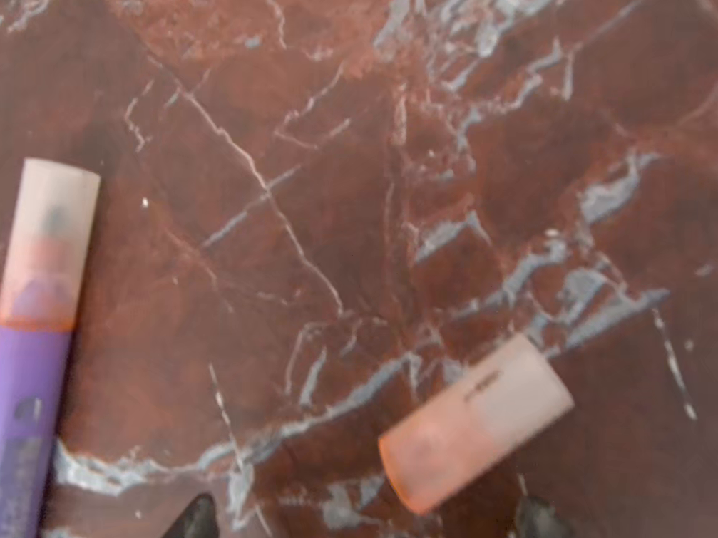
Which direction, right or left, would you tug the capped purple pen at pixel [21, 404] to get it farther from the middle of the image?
Left

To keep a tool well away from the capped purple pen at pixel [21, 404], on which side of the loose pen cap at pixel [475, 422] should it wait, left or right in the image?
Right

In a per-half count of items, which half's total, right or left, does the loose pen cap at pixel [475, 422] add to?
Right

